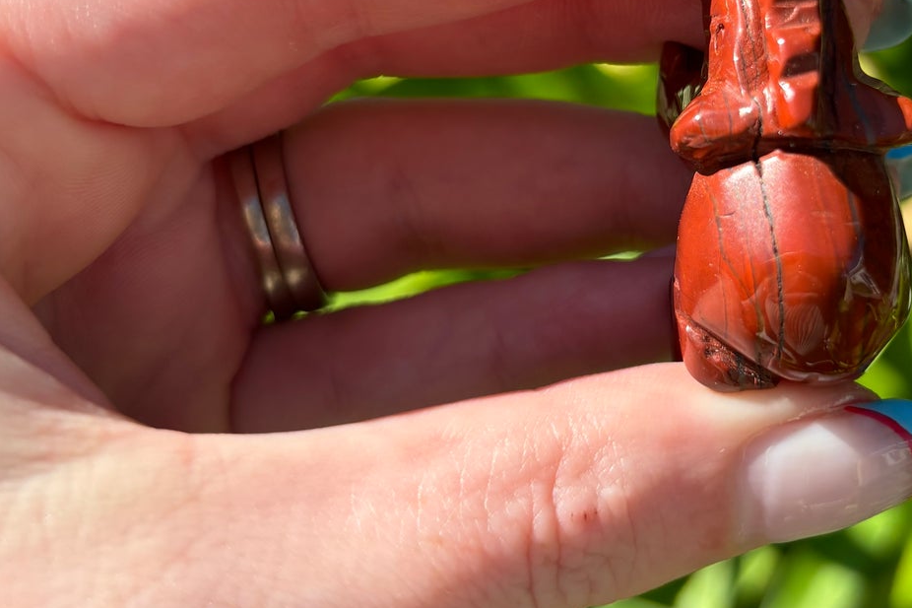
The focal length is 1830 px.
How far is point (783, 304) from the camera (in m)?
0.130
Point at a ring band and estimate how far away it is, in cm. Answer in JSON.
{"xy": [275, 230], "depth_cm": 18.3}
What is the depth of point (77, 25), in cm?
15.1
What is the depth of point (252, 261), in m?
0.182
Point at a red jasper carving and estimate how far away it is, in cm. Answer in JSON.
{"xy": [781, 164], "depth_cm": 13.4}
